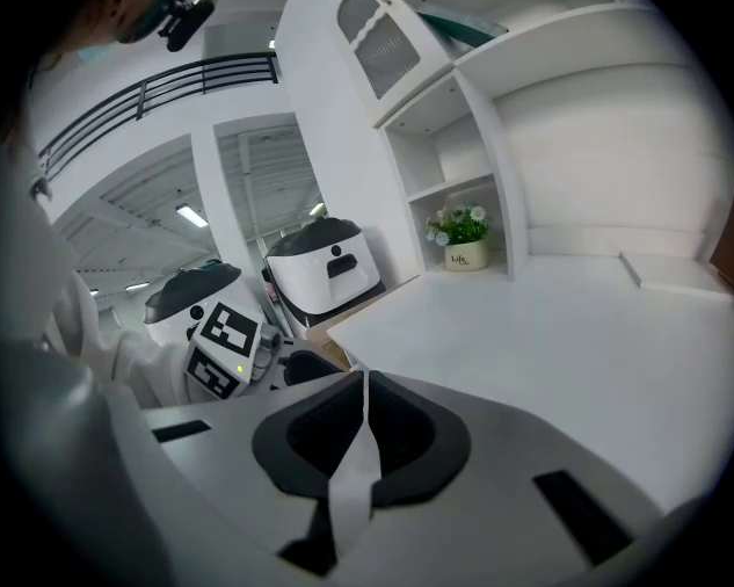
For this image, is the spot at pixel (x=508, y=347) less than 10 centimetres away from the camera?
no
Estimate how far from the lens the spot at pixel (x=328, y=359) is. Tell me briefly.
Roughly 24.3 centimetres from the viewpoint.
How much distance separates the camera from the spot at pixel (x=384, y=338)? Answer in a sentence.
The camera is 33.2 centimetres from the spot at pixel (x=384, y=338).
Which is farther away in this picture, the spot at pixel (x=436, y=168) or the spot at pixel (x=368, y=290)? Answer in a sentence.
I think the spot at pixel (x=368, y=290).
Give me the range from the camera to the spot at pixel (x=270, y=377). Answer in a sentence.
That's 16.8 centimetres.
